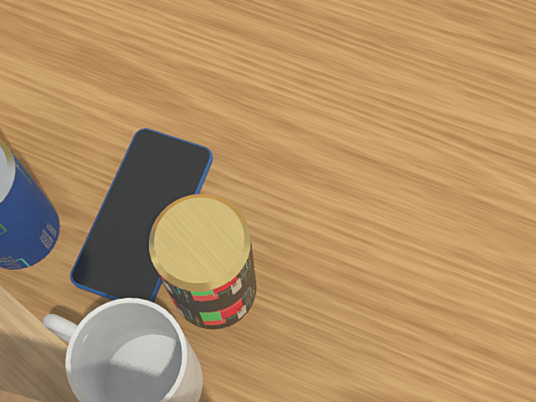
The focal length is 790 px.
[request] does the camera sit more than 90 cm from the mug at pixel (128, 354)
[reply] no
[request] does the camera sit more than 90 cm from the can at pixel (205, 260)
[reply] no
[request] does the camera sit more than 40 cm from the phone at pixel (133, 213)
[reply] yes
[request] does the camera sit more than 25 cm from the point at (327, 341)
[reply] yes
